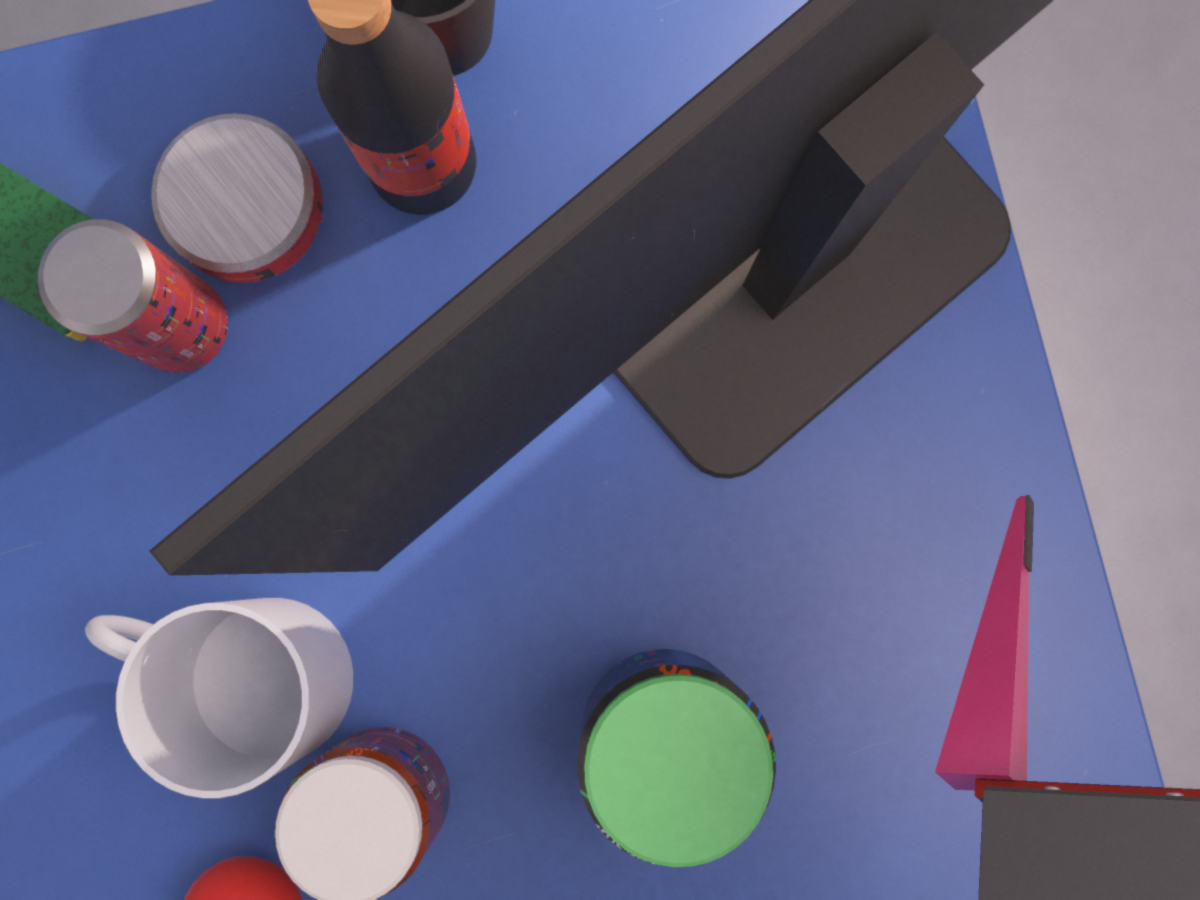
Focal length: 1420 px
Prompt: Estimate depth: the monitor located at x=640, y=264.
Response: Somewhere near 0.468 m.

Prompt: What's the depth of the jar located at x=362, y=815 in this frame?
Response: Depth: 0.638 m.

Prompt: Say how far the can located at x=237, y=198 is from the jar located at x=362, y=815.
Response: roughly 0.323 m

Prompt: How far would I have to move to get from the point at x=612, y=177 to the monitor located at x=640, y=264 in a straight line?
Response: ~0.112 m

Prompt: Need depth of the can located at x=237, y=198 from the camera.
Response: It's 0.740 m away.

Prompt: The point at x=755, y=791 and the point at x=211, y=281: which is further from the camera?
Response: It would be the point at x=211, y=281.

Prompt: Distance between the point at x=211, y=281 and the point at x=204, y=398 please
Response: They're about 0.064 m apart.

